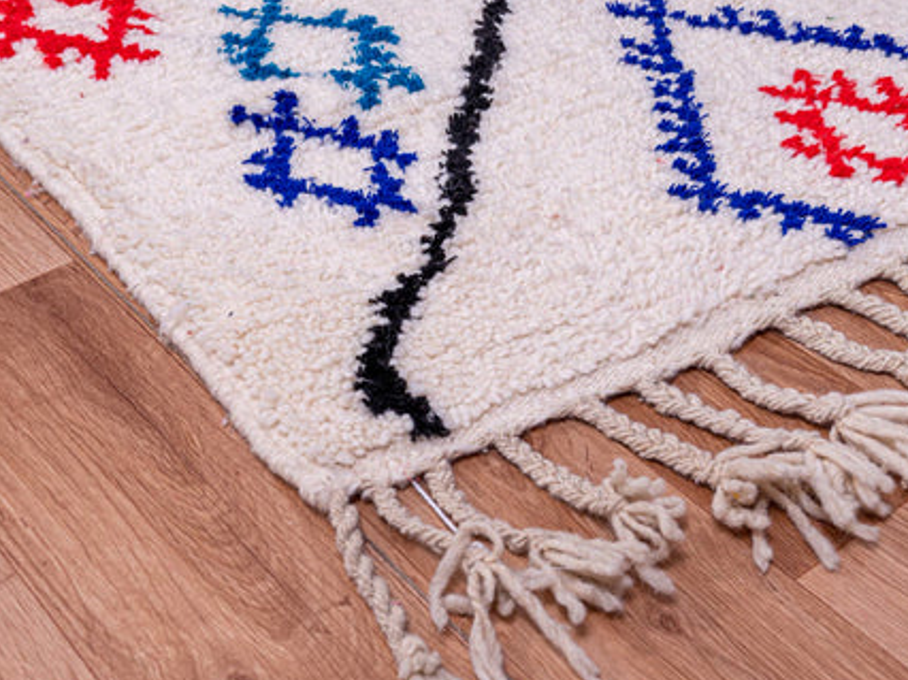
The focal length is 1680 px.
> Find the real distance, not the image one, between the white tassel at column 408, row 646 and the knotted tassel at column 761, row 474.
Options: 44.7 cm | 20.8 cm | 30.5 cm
20.8 cm
